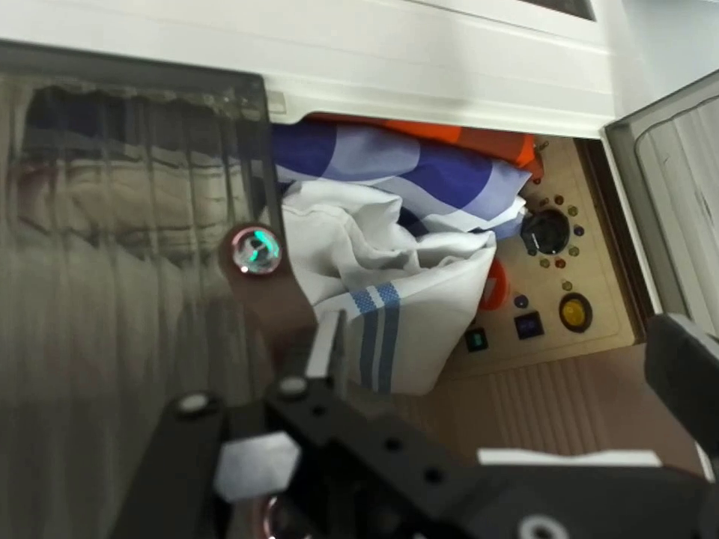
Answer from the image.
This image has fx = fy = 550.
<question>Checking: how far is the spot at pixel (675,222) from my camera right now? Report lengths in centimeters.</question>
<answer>25 cm.</answer>
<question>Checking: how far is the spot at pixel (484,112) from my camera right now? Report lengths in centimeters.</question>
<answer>24 cm.</answer>
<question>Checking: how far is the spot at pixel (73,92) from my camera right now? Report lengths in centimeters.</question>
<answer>16 cm.</answer>
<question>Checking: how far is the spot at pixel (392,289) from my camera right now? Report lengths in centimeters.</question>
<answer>32 cm.</answer>
